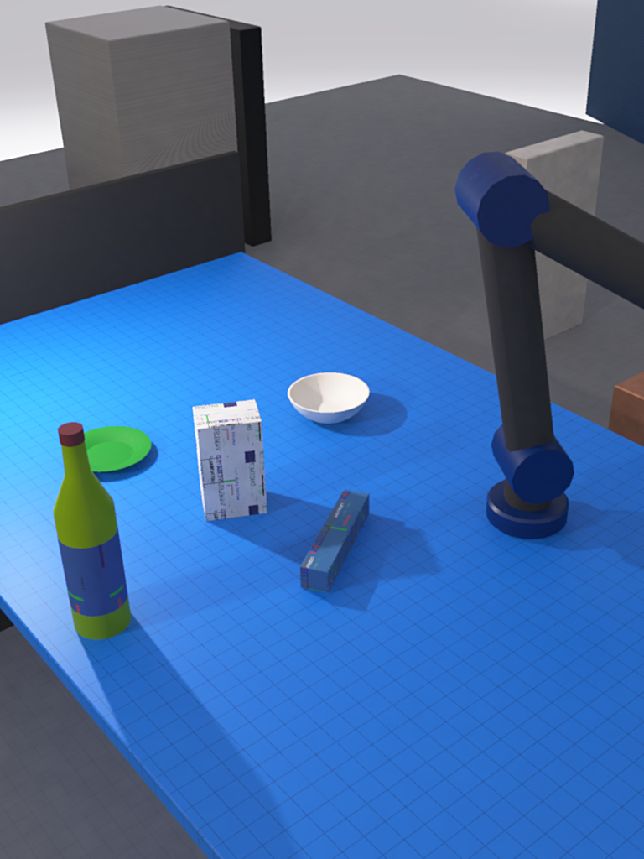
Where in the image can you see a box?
(334, 541)

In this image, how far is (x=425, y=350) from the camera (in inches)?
82.02

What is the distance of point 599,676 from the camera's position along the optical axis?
131.1cm

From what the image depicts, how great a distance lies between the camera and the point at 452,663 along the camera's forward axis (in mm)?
1335

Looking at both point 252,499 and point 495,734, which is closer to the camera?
point 495,734

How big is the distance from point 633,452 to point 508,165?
643 mm

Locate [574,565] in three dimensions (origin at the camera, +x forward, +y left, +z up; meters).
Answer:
(1.498, -0.358, -0.193)

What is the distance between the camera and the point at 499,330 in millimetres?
1405

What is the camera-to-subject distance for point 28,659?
246.1 cm

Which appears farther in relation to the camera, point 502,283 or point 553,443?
point 553,443

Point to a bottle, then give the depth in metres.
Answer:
[89,544], 1.308 metres

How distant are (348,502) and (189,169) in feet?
3.611

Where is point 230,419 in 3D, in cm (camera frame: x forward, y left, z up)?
(154.6, 13.4, 1.5)

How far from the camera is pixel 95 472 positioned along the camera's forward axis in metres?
1.731

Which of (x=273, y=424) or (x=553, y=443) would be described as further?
(x=273, y=424)

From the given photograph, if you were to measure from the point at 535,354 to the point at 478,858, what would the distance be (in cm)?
64.7

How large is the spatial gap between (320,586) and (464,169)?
58.9 cm

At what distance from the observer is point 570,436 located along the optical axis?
179.5cm

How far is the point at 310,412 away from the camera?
1.804 metres
